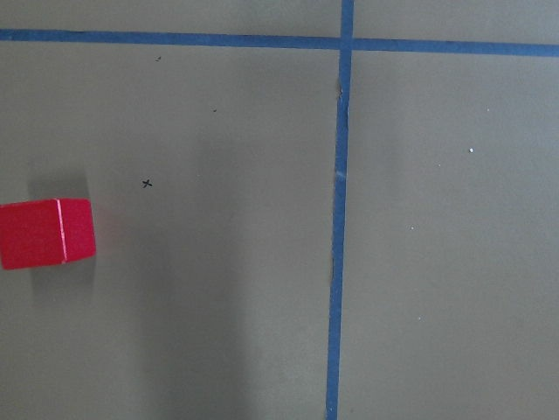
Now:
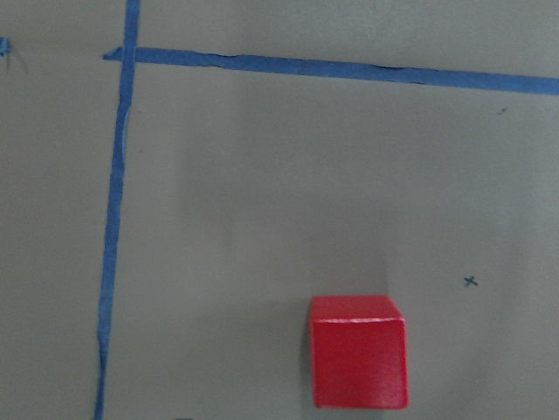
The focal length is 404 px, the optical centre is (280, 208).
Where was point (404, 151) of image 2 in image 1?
[93, 93]
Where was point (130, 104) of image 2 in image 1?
out of view
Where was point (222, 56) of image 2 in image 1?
out of view
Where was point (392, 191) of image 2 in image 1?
[87, 122]
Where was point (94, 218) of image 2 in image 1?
out of view
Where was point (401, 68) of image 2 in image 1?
[85, 32]
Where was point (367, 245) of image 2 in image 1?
[72, 163]
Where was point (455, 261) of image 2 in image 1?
[135, 169]
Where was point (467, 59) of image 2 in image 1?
[131, 24]
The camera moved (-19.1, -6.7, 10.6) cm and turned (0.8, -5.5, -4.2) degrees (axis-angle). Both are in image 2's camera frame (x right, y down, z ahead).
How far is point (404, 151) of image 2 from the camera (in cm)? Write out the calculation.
In image 1: (93, 93)
Lens distortion: small
With the camera's turn undone = (93, 93) rotated by (-0.8, 5.5, 4.2) degrees = (147, 92)
Shift in x = 147 − 404 = -257 px
Pixels from centre = 147 − 280 = -133 px
Depth = (focal length × move right − pixels from centre × move ahead) / shift = (404 × (-19.1) − (-133) × 10.6) / (-257) = (-7716.4 − (-1409.8)) / (-257) = -6306.6 / (-257) = 24.5 cm
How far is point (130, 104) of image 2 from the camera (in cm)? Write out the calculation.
In image 1: out of view, so can't triangulate
Estimated depth ≈ 26.3 cm
